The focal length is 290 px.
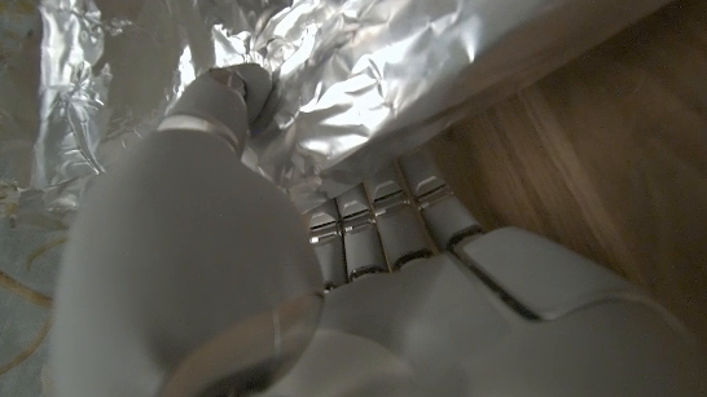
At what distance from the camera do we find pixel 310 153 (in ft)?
0.340

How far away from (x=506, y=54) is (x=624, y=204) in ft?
0.261

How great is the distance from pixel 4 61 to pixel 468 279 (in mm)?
623

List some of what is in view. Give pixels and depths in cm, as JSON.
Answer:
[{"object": "crinkled sheet", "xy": [440, 52], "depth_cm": 8.5}]

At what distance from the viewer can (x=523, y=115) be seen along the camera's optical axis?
156 millimetres

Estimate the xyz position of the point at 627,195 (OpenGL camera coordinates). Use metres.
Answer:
(0.103, 0.001, -0.119)

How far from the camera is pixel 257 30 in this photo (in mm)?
106

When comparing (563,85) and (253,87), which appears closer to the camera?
(253,87)

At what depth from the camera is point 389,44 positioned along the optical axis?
0.297ft

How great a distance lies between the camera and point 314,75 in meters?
0.101

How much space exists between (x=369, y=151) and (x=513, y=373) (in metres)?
0.070

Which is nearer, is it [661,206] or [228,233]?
[228,233]

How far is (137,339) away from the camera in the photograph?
1.49 inches

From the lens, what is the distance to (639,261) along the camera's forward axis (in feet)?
0.375

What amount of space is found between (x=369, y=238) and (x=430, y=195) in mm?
25

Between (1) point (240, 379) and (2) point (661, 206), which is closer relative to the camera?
(1) point (240, 379)

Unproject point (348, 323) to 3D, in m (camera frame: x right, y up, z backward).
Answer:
(-0.001, -0.025, -0.061)

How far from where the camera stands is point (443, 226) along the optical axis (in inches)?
3.67
